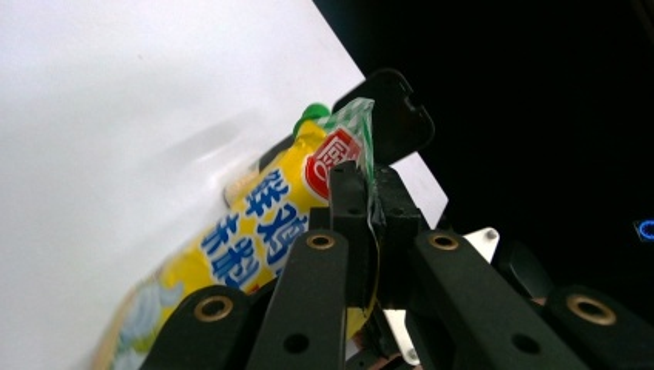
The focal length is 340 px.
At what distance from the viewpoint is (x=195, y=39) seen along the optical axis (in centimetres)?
34.5

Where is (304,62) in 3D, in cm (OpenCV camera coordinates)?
(-3.0, -16.5, 44.8)

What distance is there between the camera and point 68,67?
0.26 metres

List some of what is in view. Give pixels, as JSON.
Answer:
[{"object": "pouch", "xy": [255, 224]}]

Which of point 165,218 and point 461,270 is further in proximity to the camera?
point 165,218

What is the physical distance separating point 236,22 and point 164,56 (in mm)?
114

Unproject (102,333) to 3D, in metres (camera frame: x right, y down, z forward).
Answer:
(-0.146, 0.097, 0.216)

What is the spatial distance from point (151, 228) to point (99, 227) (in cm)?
3.4

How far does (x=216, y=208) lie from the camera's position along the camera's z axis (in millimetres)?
298

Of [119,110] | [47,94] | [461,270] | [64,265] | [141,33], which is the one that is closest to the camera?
[461,270]

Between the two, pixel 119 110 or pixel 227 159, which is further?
pixel 227 159

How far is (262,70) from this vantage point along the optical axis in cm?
39.4

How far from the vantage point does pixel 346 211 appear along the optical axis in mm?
83

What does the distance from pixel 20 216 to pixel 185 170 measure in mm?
113

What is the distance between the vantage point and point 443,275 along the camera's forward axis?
6.4 cm

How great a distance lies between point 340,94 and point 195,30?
20.6 centimetres

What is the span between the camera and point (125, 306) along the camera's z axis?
0.750ft

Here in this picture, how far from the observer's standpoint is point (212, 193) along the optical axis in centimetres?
30.0
